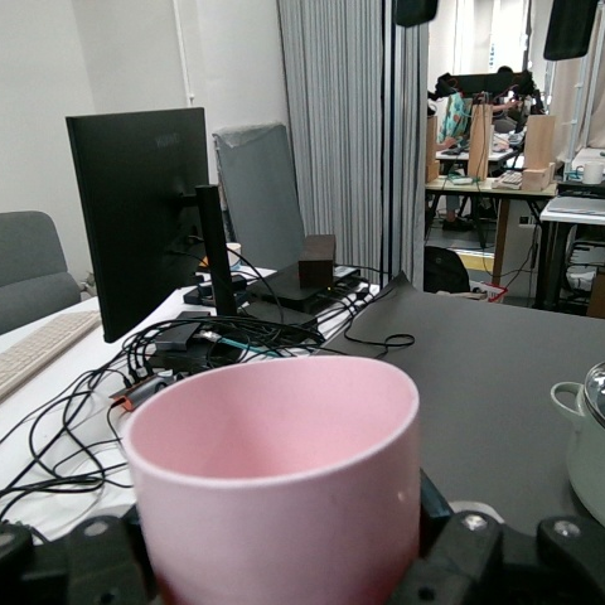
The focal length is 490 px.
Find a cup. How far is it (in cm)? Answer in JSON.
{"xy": [277, 492], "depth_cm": 8.4}
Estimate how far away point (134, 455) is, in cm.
9.9
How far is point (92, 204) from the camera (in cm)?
65.4
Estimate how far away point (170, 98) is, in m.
2.155
